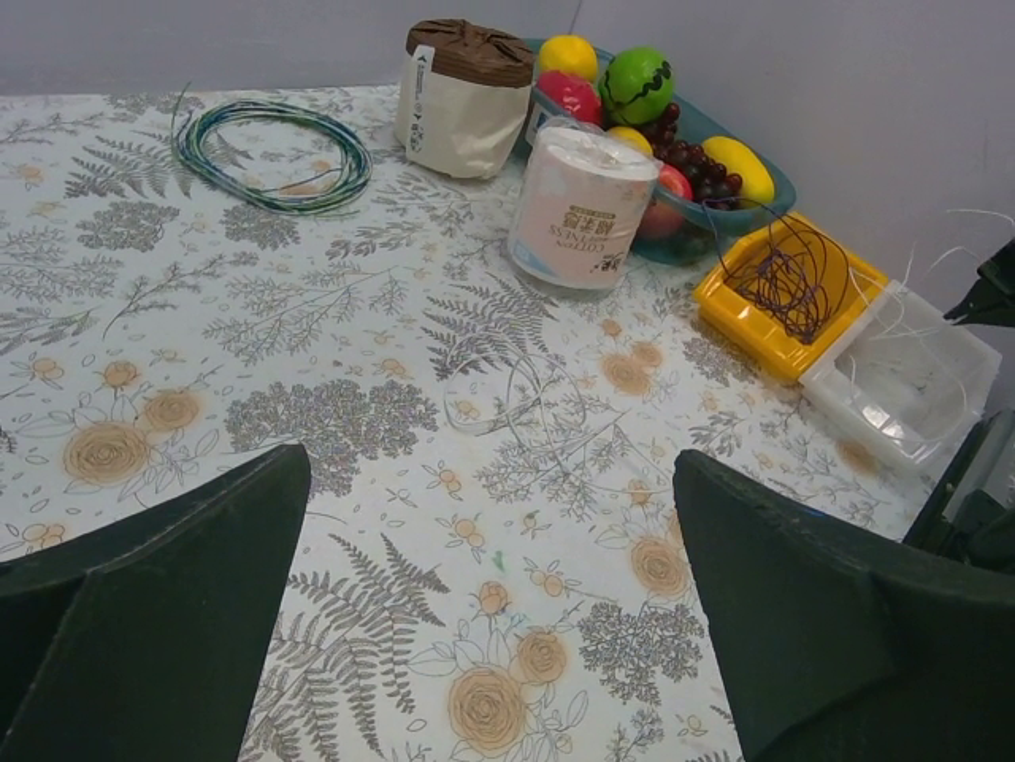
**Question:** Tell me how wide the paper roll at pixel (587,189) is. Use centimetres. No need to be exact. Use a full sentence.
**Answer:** A gripper closing on the paper roll at pixel (587,189) needs an opening of about 10 cm.

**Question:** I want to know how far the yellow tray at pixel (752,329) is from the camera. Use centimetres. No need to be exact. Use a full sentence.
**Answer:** The z-distance from the camera to the yellow tray at pixel (752,329) is 56 cm.

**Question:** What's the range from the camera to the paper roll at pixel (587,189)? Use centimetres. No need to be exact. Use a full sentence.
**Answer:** From the viewpoint of this photo, the paper roll at pixel (587,189) is 49 cm away.

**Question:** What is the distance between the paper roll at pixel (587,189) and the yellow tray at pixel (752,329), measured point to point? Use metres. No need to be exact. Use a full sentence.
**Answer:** Between the paper roll at pixel (587,189) and the yellow tray at pixel (752,329), the distance is 0.20 m.

